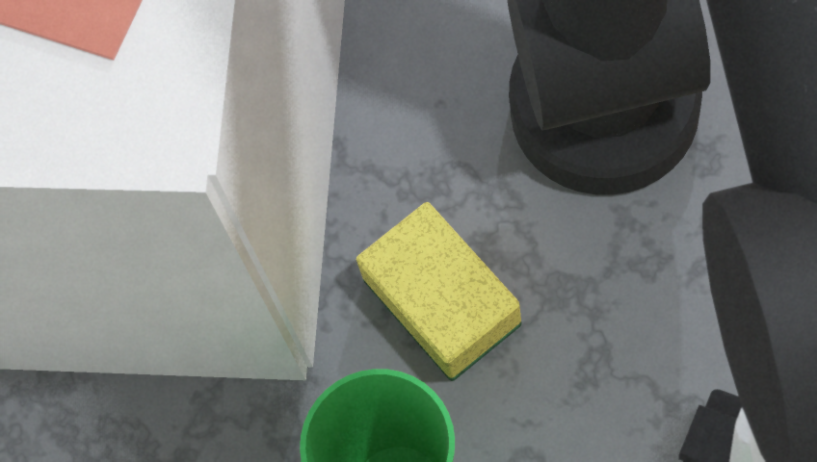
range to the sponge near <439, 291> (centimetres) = 104.1
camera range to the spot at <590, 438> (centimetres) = 104.3
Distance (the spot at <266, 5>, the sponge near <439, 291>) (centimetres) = 22.3
